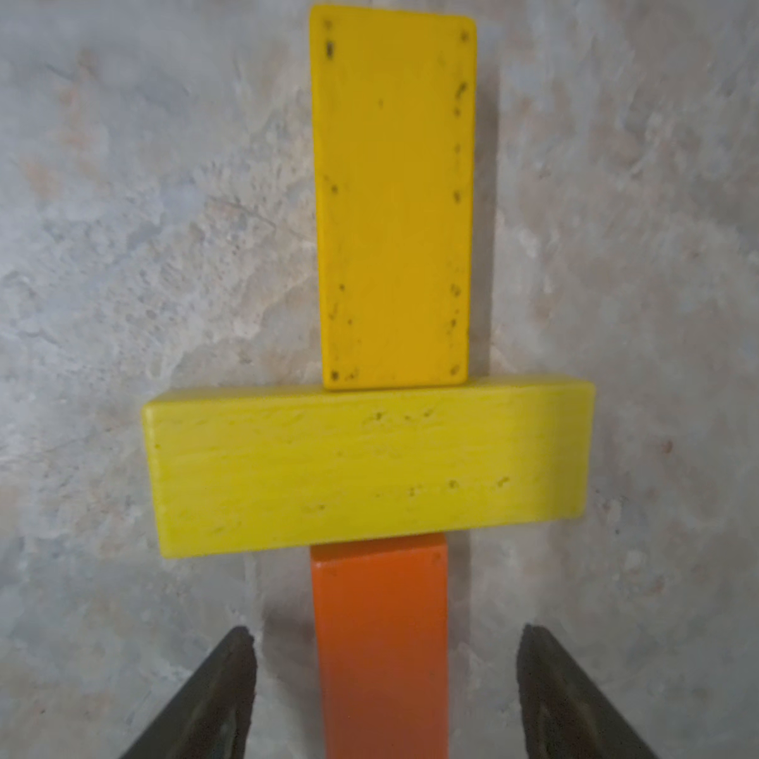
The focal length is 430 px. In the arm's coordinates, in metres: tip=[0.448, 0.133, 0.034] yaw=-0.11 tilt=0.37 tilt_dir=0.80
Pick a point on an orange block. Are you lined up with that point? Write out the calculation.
Orange block: pixel (381, 630)
Spot straight below the gripper: (387, 645)
Offset right in the image ≈ -0.002 m
Offset up in the image ≈ 0.005 m
Image right, in the arm's axes = (cos(yaw), sin(yaw)) = (cos(-0.11), sin(-0.11)) = (0.994, -0.110)
Image up, in the arm's axes = (-sin(yaw), cos(yaw)) = (0.110, 0.994)
Move = offset right × image right + offset up × image up = -0.002 × (0.994, -0.110) + 0.005 × (0.110, 0.994) = (-0.001, 0.005) m
Target = tip + move = (0.448, 0.133) + (-0.001, 0.005) = (0.447, 0.138) m
Length of the move = √((-0.001)² + 0.005²) = 0.005 m
Lined up (within 0.02 m)? 0.005 < 0.02, so yes
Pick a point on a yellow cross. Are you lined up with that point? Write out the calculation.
Yellow cross: pixel (367, 459)
Spot straight below the gripper: (387, 645)
Offset right in the image ≈ -0.005 m
Offset up in the image ≈ 0.042 m
Image right, in the arm's axes = (cos(yaw), sin(yaw)) = (cos(-0.11), sin(-0.11)) = (0.994, -0.110)
Image up, in the arm's axes = (-sin(yaw), cos(yaw)) = (0.110, 0.994)
Move = offset right × image right + offset up × image up = -0.005 × (0.994, -0.110) + 0.042 × (0.110, 0.994) = (0.000, 0.042) m
Target = tip + move = (0.448, 0.133) + (0.000, 0.042) = (0.448, 0.175) m
Length of the move = √(0.000² + 0.042²) = 0.042 m
Lined up (within 0.02 m)? 0.042 ≥ 0.02, so no
